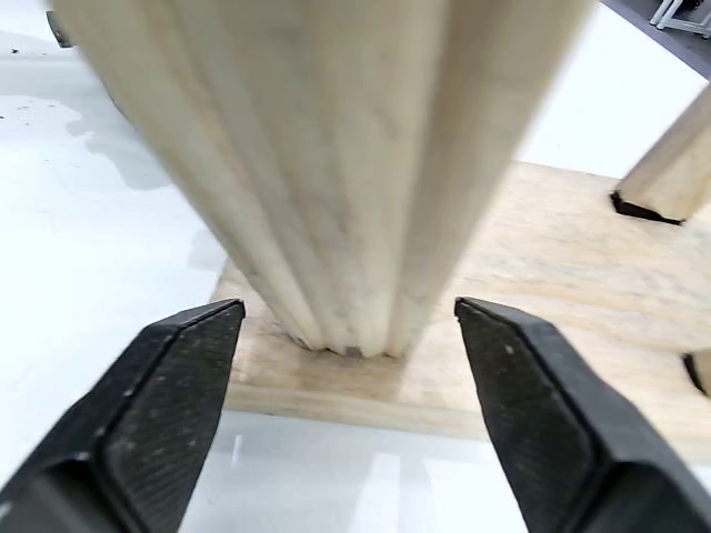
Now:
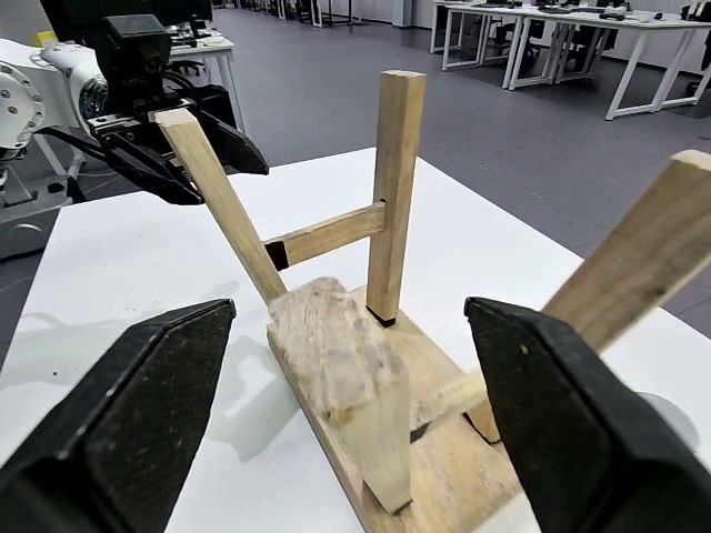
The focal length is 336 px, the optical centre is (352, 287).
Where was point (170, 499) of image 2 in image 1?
on the gripper
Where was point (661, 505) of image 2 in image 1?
on the gripper
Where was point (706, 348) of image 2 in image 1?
out of view
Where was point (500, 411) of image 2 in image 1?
on the gripper
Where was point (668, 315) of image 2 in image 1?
out of view
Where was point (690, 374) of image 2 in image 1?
out of view
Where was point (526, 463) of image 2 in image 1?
on the gripper
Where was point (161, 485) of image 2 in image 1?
on the gripper
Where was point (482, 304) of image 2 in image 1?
on the gripper
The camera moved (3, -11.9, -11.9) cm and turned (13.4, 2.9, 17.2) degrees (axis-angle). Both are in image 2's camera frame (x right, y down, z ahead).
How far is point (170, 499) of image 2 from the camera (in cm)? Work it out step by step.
Same point in image 1: it moves with the camera, so can't triangulate
Depth ≈ 6.8 cm
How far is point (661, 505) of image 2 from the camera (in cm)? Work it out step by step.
Same point in image 1: it moves with the camera, so can't triangulate
Depth ≈ 4.3 cm
